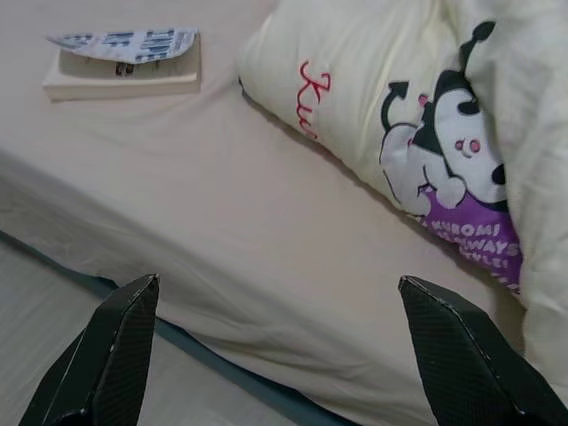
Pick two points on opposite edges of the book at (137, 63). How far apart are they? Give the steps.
Actual size ≈ 20.4 cm
Edge pixels: (50, 68), (200, 60)
Size in the image = √((200 - 50)² + (68 - 60)²) = 150 px
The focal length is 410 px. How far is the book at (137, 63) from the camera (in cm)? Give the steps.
Distance from the camera = focal length × actual size / size in the image = 410 × 20.4 / 150 = 55.8 cm
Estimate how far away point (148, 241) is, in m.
0.421
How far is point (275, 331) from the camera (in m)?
0.369
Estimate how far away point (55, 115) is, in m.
0.523
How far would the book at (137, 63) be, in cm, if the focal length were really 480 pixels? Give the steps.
Distance from the camera = focal length × actual size / size in the image = 480 × 20.4 / 150 = 65.3 cm
